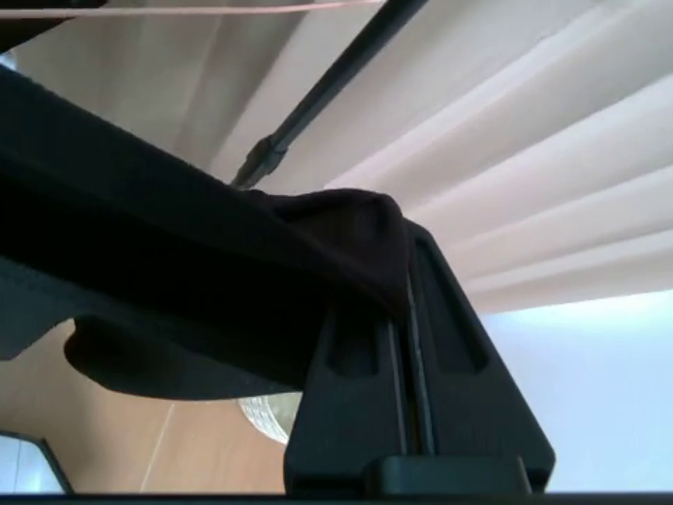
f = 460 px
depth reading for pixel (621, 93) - 0.566 metres.
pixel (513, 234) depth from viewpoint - 0.965 metres.
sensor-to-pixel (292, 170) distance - 1.014 metres.
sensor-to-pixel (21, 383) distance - 0.947 metres.
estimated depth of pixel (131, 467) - 1.024 metres.
